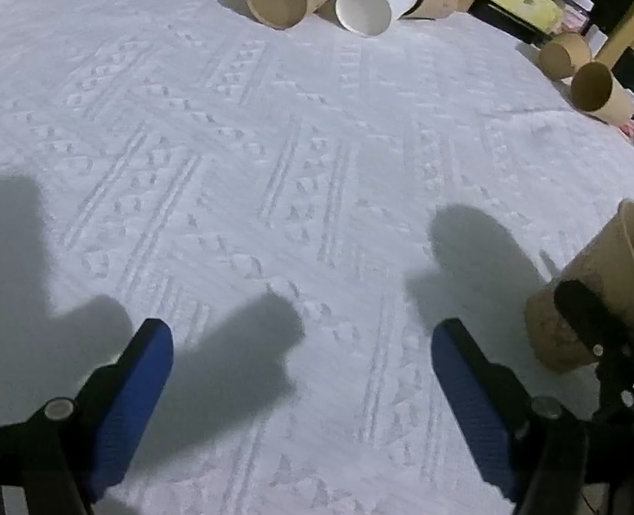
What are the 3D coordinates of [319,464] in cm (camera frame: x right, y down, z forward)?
(0.2, 7.9, 14.3)

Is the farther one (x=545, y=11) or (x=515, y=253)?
(x=545, y=11)

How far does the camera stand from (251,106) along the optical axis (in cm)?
23.4

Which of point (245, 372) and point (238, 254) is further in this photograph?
point (238, 254)

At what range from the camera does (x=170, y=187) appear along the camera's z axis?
0.607 feet

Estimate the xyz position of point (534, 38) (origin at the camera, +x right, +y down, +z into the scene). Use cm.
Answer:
(34.3, -32.7, 50.5)

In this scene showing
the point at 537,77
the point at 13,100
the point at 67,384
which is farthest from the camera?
the point at 537,77

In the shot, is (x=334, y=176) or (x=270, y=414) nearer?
(x=270, y=414)

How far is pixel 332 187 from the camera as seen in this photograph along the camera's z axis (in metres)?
0.220

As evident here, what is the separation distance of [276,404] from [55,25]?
29.2 centimetres

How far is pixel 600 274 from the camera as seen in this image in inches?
6.34

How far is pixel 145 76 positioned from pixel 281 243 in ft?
0.460

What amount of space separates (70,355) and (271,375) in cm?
7.8

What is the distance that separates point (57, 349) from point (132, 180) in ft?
0.289

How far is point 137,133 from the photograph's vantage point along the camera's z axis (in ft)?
0.638

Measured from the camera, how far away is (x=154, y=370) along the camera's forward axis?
3.99 inches

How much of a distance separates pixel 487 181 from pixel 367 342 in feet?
0.542

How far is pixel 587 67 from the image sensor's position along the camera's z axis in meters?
0.414

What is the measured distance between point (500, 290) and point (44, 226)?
23.7 cm

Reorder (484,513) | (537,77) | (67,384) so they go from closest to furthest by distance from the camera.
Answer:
(67,384) < (484,513) < (537,77)

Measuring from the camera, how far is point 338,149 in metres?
0.238

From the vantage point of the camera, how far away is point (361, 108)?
0.270m

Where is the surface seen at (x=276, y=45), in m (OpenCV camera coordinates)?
(-0.030, -0.160, 0.282)
